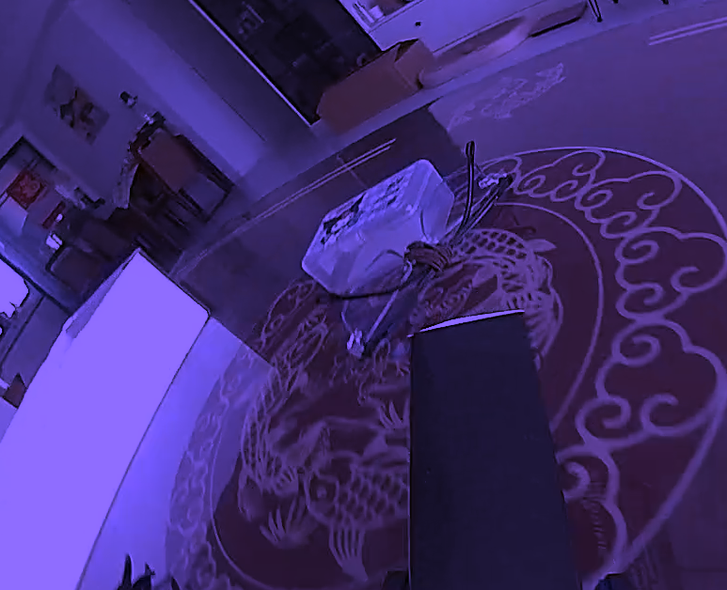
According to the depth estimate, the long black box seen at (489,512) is 111 mm from the camera.
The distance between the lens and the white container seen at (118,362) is 500 mm.
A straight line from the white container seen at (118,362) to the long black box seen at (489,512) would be 464 mm long.
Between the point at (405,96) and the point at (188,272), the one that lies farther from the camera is the point at (405,96).
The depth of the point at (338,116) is 3212 mm.
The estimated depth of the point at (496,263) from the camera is 277 mm.
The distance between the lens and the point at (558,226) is 263 mm.
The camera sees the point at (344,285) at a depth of 369 mm.
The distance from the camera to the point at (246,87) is 4647 mm.
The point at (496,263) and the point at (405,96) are 2843 mm apart.
